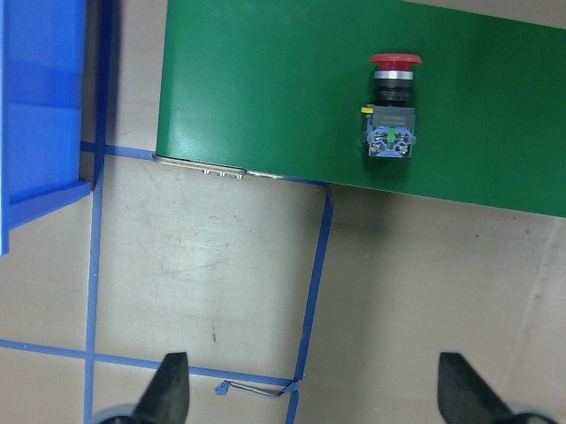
How much does the wrist need to advance for the fingertips to be even with the blue plastic bin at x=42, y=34, in millimetres? Number only.

177

Is the blue plastic bin further left than the gripper is? Yes or no?

Yes

How far is the blue plastic bin displaced vertically from the end effector's aim, in the end effector frame, in millimetres? Number only. Count up as positive.

+180

